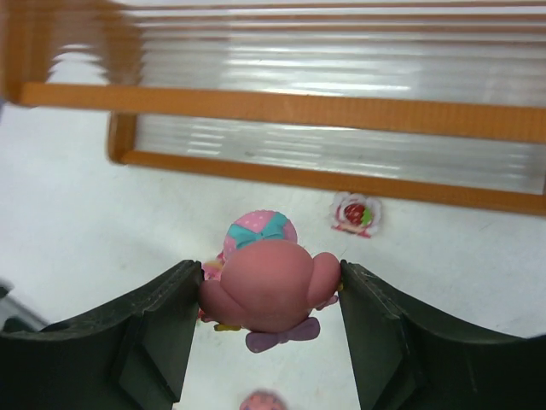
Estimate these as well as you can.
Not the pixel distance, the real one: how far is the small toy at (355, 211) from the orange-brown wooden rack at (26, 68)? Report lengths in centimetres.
32 cm
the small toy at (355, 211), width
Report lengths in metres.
0.05 m
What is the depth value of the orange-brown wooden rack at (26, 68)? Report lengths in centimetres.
28 cm
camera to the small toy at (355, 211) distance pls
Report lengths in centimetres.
31 cm
